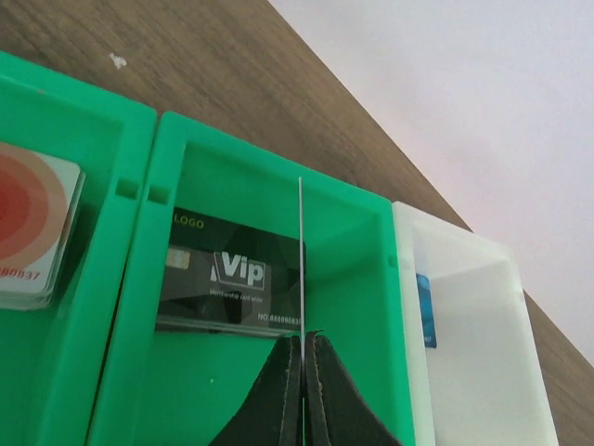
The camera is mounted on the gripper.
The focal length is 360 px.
Say the depth of the green bin at pixel 112,307. Roughly is fine.
Approx. 4 in.
Depth to the dark VIP card at pixel 231,280, please. Roughly is fine.
Approx. 7 in.
what depth is the point at 544,255 at
Roughly is fine.
Approx. 15 in.
